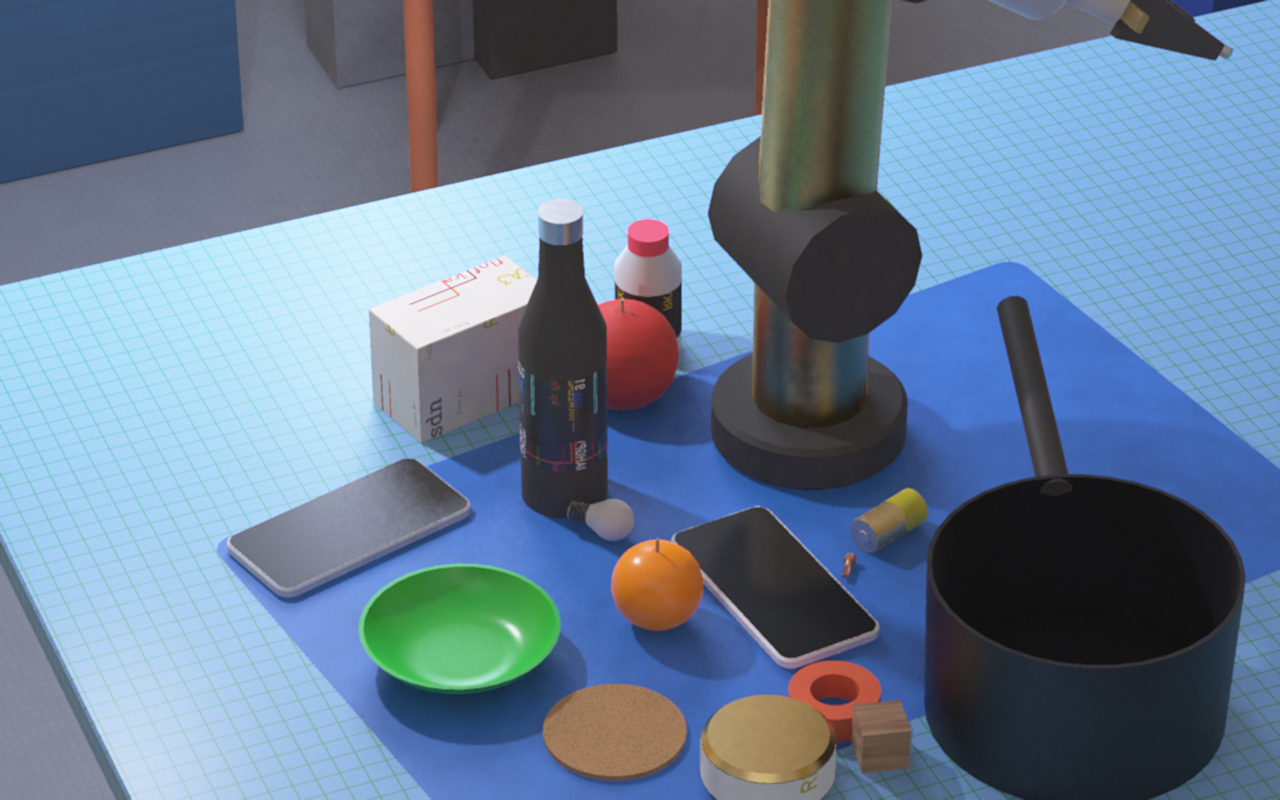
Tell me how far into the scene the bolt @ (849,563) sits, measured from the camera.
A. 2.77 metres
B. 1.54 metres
A. 2.77 metres
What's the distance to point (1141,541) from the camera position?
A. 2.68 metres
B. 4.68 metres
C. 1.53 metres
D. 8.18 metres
A. 2.68 metres
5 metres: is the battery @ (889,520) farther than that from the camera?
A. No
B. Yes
A. No
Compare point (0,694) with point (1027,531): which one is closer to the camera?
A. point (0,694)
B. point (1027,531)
B. point (1027,531)
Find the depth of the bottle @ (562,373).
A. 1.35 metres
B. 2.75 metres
B. 2.75 metres
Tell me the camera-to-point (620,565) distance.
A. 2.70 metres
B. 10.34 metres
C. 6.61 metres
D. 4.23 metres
A. 2.70 metres
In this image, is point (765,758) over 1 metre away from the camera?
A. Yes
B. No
A. Yes
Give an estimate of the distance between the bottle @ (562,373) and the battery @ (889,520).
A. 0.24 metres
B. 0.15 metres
A. 0.24 metres
